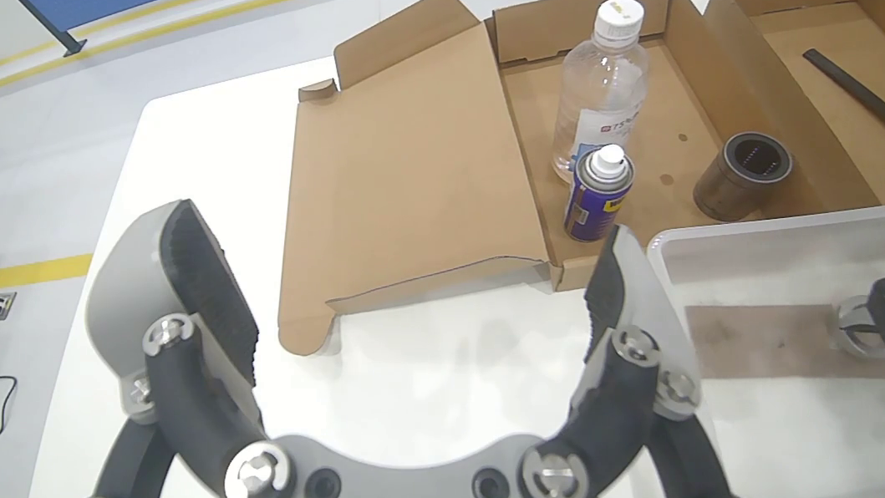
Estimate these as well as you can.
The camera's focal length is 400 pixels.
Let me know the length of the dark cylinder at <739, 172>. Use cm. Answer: 8.2 centimetres
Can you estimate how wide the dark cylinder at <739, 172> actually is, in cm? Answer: 5.4 centimetres
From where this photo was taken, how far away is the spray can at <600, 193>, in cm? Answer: 30.7 centimetres
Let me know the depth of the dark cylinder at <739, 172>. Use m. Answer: 0.310 metres
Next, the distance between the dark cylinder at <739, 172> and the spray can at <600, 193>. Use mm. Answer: 118 millimetres
